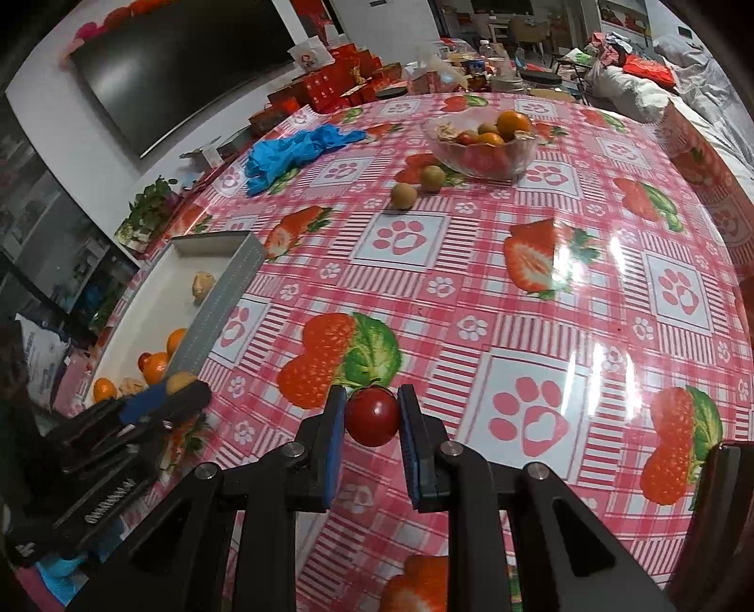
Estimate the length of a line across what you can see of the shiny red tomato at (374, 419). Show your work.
True span ≈ 2.5 cm
Endpoints: (357, 389), (387, 443)
Span in the image = sqrt((387 - 357)^2 + (443 - 389)^2) = 62 px
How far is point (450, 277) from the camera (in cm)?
20.5
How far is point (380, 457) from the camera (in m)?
0.153
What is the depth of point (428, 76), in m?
0.534
